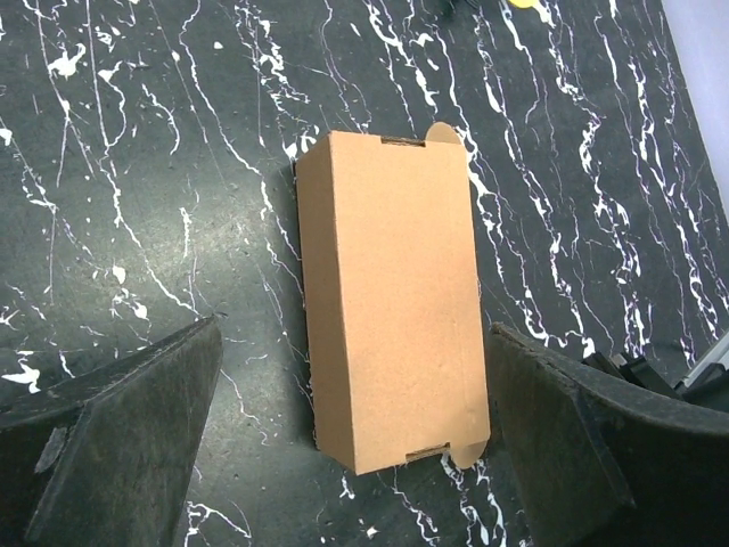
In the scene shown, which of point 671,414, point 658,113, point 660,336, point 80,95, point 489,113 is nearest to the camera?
point 671,414

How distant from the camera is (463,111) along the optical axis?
0.357m

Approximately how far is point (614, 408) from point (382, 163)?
19.4cm

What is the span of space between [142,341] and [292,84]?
0.593ft

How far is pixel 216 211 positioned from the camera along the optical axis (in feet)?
0.841

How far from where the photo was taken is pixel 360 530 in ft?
0.922

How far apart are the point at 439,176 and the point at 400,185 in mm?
28

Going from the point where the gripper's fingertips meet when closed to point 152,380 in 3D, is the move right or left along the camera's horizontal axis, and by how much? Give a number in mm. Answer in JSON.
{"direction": "left", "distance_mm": 44}

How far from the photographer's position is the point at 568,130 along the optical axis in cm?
42.3

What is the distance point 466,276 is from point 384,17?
0.674 feet

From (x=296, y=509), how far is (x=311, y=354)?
9.1 centimetres

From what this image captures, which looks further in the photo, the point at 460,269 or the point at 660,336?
the point at 660,336

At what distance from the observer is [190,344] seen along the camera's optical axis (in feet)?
0.402

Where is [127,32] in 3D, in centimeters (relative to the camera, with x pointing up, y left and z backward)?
(13.3, 12.5, -24.1)

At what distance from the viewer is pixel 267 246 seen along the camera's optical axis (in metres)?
0.269

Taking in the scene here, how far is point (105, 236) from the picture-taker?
0.747 feet

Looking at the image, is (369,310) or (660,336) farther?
(660,336)

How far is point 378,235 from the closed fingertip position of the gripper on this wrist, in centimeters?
10.4

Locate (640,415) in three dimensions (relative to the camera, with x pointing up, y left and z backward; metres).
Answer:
(-0.023, -0.046, -0.072)

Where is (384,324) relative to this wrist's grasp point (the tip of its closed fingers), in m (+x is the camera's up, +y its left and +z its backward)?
(-0.007, -0.017, -0.092)

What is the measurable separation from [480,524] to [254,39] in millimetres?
370

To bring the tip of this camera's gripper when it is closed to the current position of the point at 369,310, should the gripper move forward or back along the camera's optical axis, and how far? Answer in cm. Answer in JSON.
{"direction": "forward", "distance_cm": 8.8}

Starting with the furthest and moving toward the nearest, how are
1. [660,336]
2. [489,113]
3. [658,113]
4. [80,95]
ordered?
[658,113] → [660,336] → [489,113] → [80,95]

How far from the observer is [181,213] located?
247 millimetres

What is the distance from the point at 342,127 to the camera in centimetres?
30.2

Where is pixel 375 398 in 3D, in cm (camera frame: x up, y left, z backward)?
(-6.4, -1.0, -23.5)

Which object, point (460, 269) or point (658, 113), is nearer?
point (460, 269)
